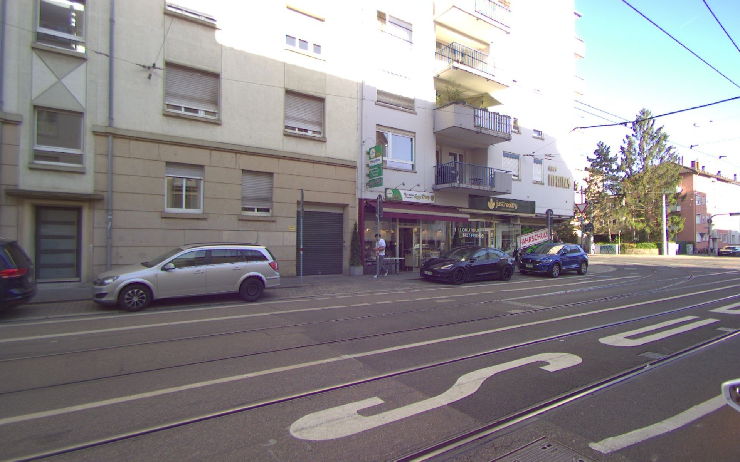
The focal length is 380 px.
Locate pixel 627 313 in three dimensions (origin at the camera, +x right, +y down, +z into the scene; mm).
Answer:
(5322, 1591, 7922)

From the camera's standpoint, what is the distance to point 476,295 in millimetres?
10505

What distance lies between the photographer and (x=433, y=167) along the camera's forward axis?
21510 millimetres

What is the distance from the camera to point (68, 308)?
849 cm

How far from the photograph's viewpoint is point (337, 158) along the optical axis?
631 inches

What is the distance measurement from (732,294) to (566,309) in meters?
6.12

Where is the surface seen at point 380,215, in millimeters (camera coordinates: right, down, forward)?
(378, -842, 18397)

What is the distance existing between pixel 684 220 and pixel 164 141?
71.1 metres

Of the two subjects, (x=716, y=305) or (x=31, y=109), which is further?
(x=31, y=109)

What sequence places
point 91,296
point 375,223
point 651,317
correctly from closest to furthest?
point 651,317 → point 91,296 → point 375,223

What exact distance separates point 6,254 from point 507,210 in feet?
70.4

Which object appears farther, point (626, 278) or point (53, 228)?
point (626, 278)

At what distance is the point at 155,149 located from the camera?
1243 centimetres

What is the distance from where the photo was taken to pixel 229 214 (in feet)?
44.9

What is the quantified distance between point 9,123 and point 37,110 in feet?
9.37

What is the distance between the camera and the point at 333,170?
1606cm

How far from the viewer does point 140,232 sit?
1218 centimetres

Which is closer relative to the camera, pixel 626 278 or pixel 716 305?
pixel 716 305

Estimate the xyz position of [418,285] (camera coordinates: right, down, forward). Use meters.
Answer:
(1.65, 1.78, 13.66)

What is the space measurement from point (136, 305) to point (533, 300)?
9.39m

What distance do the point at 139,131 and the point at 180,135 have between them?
1.17 m

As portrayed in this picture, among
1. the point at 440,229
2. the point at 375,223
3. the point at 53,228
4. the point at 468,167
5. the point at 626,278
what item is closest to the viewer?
the point at 53,228

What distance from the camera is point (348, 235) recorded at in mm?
16438
